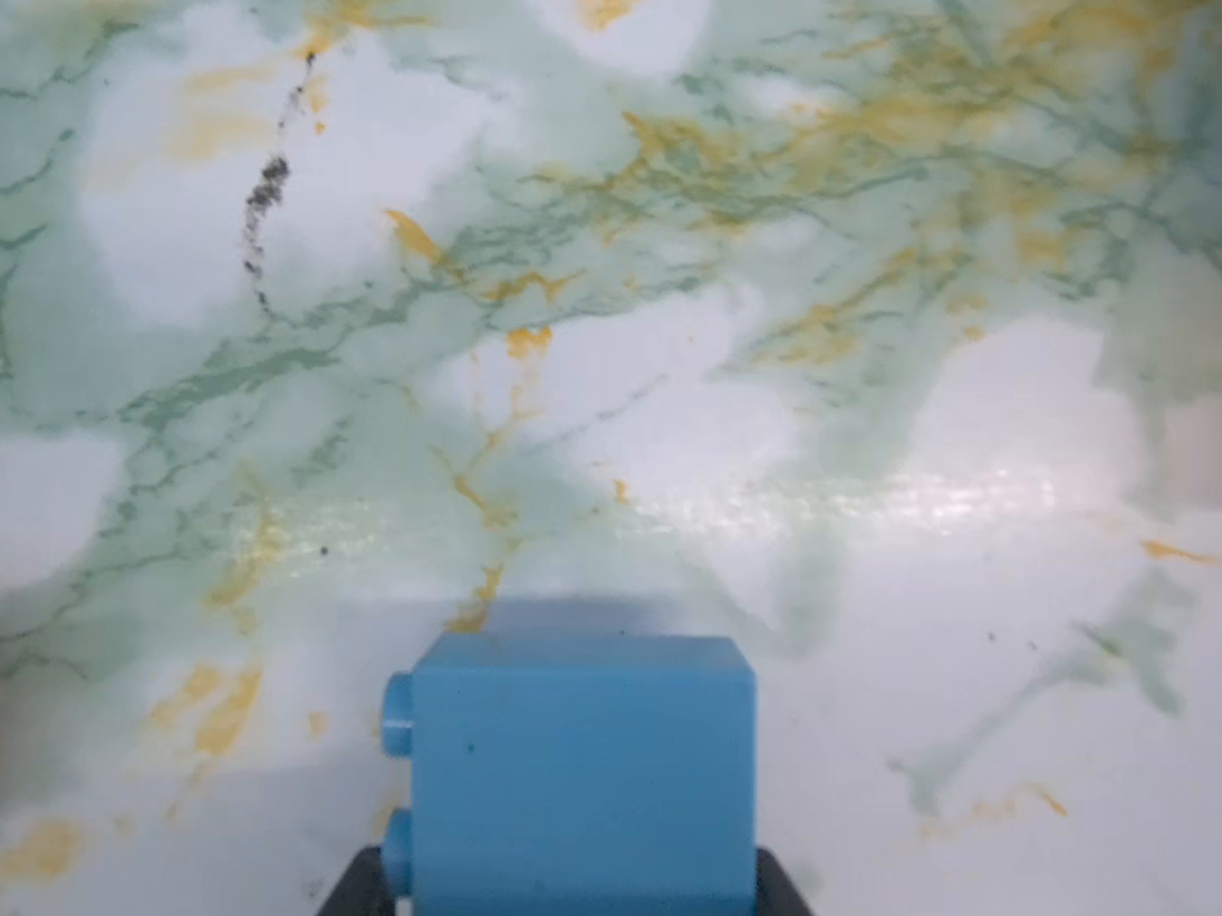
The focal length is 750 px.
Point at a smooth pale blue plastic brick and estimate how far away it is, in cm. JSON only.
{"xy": [569, 842], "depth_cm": 8.3}
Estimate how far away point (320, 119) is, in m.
0.109
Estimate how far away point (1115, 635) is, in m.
0.112
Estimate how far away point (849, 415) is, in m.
0.111
